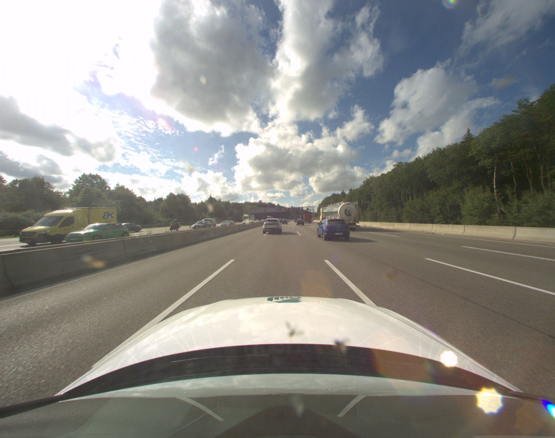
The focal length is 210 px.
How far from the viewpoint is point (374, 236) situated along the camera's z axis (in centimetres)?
1645

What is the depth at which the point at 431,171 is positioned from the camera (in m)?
48.9

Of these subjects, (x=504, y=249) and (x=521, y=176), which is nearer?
(x=504, y=249)

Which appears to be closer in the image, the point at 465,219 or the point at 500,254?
the point at 500,254

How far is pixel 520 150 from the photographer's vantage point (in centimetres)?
3396

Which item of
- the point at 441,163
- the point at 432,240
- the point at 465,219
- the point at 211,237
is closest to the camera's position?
the point at 432,240

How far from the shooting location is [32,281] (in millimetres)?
5154

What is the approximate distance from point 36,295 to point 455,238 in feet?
65.2

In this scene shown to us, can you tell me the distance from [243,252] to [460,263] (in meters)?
8.06

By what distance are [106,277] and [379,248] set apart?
10.6m

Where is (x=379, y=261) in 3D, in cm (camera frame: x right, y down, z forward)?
(340, 150, 719)

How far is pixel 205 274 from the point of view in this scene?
19.0 feet

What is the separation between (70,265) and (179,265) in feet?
9.70

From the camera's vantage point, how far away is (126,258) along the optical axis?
27.0 ft

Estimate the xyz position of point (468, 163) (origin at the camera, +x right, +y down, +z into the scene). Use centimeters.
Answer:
(3943, -1137, 4370)

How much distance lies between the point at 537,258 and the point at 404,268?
17.6 feet

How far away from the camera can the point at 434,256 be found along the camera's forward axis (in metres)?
8.00

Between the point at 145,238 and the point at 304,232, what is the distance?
15624 millimetres

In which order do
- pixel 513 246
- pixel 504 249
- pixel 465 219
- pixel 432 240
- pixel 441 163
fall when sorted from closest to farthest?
pixel 504 249 < pixel 513 246 < pixel 432 240 < pixel 465 219 < pixel 441 163

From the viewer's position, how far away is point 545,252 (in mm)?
8485

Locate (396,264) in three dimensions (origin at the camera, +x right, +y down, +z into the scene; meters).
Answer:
(3.70, 1.49, 6.65)

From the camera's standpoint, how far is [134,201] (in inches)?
2051

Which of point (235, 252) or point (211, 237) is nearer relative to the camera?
point (235, 252)
